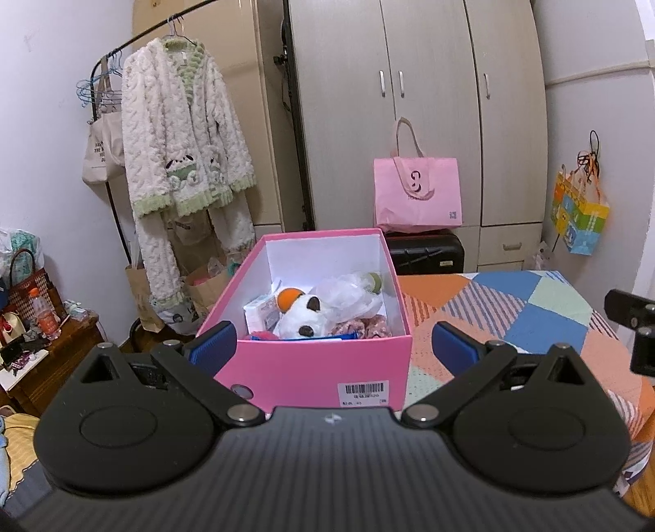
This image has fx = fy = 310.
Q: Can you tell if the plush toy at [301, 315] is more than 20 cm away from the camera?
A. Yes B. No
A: A.
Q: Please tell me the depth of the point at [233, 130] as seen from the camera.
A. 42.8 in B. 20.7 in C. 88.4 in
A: A.
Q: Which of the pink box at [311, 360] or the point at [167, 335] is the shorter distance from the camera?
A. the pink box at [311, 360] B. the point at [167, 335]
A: A.
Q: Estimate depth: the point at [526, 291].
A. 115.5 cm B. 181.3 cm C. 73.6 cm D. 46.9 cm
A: D.
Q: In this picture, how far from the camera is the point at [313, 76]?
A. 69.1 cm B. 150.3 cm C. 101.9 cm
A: C.
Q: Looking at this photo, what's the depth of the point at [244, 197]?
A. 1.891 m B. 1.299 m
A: B.
